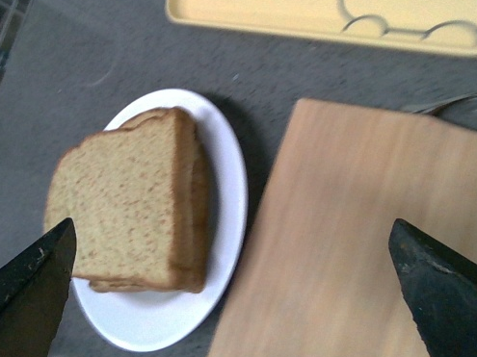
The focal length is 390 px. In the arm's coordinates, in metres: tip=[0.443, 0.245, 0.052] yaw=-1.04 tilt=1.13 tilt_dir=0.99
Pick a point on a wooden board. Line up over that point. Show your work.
Wooden board: pixel (315, 303)
Spot straight below the gripper: (385, 271)
Gap right in the picture ≈ -0.039 m
Gap up in the picture ≈ -0.014 m
Picture right, in the arm's axes = (cos(yaw), sin(yaw)) = (cos(-1.04), sin(-1.04)) = (0.506, -0.862)
Picture up, in the arm's axes = (-sin(yaw), cos(yaw)) = (0.862, 0.506)
Move = gap right × picture right + gap up × picture up = -0.039 × (0.506, -0.862) + (-0.014) × (0.862, 0.506) = (-0.032, 0.027) m
Goal = tip + move = (0.443, 0.245) + (-0.032, 0.027) = (0.411, 0.272) m
Distance to move = √((-0.032)² + 0.027²) = 0.042 m
Lined up before moving (within 0.02 m)? 0.042 ≥ 0.02, so no
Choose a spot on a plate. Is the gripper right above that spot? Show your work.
Plate: pixel (140, 321)
Spot straight below the gripper: (385, 271)
Gap right in the picture ≈ -0.164 m
Gap up in the picture ≈ -0.024 m
Picture right, in the arm's axes = (cos(yaw), sin(yaw)) = (cos(-1.04), sin(-1.04)) = (0.506, -0.862)
Picture up, in the arm's axes = (-sin(yaw), cos(yaw)) = (0.862, 0.506)
Move = gap right × picture right + gap up × picture up = -0.164 × (0.506, -0.862) + (-0.024) × (0.862, 0.506) = (-0.104, 0.129) m
Goal = tip + move = (0.443, 0.245) + (-0.104, 0.129) = (0.339, 0.374) m
Distance to move = √((-0.104)² + 0.129²) = 0.166 m
Lined up (within 0.02 m)? 0.166 ≥ 0.02, so no
